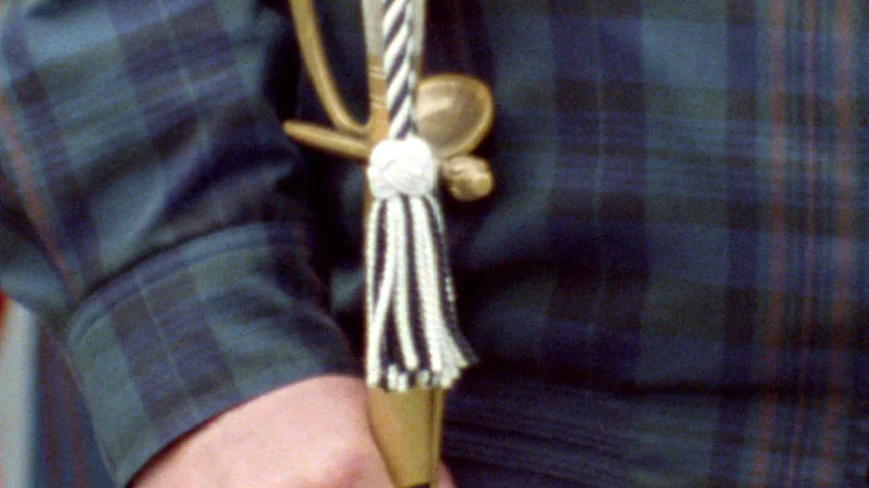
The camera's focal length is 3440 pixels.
Input: Depth estimate for the shirt cuff, please. (in cm) A rough figure will do.
Output: 120 cm.
Input: What depth does the camera see the white tassel at? (in cm) A rough figure will do.
Output: 117 cm.
Input: What's the distance to the black and white braided cord at pixel column 403, row 156 from the camera position? (in cm) A rough figure will do.
Output: 117 cm.
